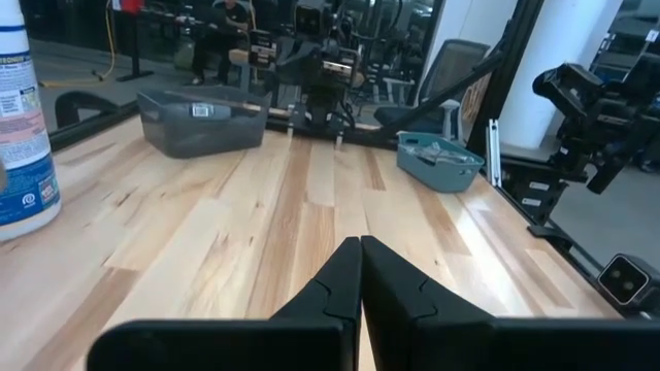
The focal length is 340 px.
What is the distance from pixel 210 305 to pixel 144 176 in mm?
263

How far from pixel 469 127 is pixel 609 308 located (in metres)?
0.520

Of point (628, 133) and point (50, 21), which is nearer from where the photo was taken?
point (628, 133)

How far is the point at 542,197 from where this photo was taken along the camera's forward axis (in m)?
0.790

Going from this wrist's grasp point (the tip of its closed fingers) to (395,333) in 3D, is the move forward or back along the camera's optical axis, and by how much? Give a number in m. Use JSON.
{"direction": "back", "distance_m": 0.042}

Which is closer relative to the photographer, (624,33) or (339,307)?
(339,307)

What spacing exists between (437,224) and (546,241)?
0.543 ft

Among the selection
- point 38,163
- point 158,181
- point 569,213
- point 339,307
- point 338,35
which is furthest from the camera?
point 569,213

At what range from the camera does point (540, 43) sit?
3.282 m

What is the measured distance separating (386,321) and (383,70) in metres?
2.696

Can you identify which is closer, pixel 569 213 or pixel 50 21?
pixel 569 213

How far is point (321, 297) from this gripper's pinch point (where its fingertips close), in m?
0.046

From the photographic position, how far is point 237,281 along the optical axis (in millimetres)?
316

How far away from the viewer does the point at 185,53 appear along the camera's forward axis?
3.367 metres

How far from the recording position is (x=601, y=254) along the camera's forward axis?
7.150 ft

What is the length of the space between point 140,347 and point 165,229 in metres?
0.369

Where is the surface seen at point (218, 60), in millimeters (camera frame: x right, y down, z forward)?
(-1153, -1297, 3353)

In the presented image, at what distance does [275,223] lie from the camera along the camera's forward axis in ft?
1.363

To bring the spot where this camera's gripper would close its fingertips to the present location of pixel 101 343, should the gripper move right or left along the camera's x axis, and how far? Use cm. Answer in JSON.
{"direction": "left", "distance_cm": 3.4}

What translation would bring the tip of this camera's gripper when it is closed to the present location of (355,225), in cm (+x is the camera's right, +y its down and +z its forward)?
(2.0, 2.9, 33.4)

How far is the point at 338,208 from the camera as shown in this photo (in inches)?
18.73

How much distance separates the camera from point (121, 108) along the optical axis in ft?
2.082

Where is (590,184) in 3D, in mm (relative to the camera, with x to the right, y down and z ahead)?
(562, -8, 719)

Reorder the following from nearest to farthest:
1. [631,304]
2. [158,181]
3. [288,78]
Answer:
[631,304] → [158,181] → [288,78]

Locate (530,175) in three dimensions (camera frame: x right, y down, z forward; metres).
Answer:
(0.461, -0.030, 0.772)

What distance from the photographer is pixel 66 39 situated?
11.142 feet

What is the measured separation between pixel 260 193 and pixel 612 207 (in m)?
3.609
